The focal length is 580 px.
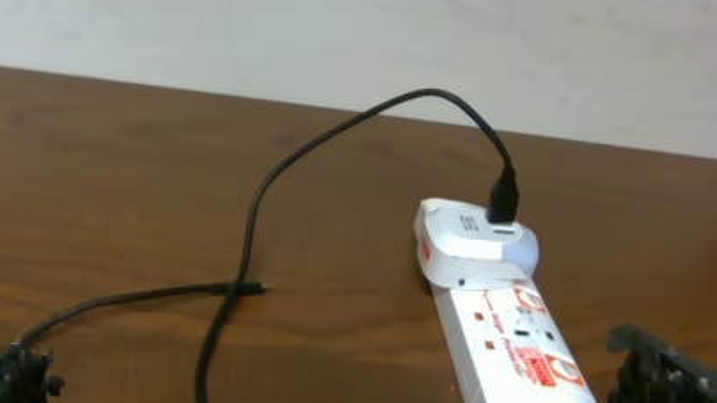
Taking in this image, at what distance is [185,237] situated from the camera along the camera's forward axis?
38.2 cm

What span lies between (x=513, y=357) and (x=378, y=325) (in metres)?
0.079

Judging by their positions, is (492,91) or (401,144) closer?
(401,144)

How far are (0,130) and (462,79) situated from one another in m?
0.429

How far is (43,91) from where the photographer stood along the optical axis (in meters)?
0.525

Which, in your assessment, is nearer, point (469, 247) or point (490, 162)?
point (469, 247)

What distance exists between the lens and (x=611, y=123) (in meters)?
0.624

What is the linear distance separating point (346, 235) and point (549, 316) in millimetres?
146

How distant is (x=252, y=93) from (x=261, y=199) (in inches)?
7.76

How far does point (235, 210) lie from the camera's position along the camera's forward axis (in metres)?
0.418

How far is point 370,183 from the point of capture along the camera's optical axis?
48.3cm

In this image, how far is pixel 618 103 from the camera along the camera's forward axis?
0.613 meters

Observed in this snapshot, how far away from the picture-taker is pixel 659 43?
581 mm

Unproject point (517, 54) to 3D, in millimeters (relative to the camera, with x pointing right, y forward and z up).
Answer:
(157, 579, 147)

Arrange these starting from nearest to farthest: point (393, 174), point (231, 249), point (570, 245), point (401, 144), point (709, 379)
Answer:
point (709, 379), point (231, 249), point (570, 245), point (393, 174), point (401, 144)

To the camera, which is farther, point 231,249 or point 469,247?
point 231,249

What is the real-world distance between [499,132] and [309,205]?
0.884ft

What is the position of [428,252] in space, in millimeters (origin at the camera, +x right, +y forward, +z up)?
(41, 347, -30)

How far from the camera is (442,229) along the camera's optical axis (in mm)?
339

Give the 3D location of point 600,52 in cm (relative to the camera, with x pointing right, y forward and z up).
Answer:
(23.9, 58.3, 14.8)

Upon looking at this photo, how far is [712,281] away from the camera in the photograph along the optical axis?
1.463 ft

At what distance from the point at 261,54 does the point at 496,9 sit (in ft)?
0.757

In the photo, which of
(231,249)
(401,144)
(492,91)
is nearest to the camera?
(231,249)
